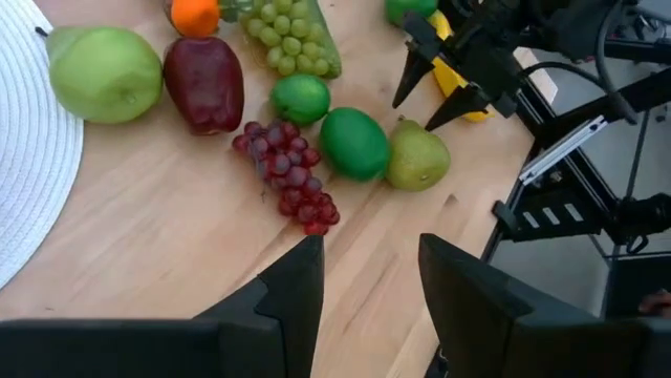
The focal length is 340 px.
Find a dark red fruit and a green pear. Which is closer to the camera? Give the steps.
Dark red fruit: pixel (310, 153), depth ≈ 32.7 cm
Green pear: pixel (106, 71), depth ≈ 23.6 cm
Comparison: 23.6 < 32.7
Closer to the camera: green pear
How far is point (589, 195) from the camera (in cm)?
61.6
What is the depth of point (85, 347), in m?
0.036
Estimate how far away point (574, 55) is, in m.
0.314
